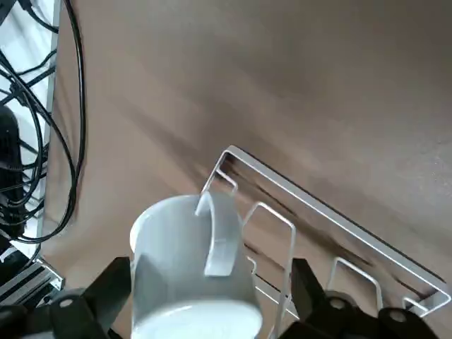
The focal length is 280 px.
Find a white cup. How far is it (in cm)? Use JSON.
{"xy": [195, 271], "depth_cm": 12.3}
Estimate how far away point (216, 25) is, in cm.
21.8
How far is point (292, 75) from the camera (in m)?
0.210
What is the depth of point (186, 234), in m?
0.138
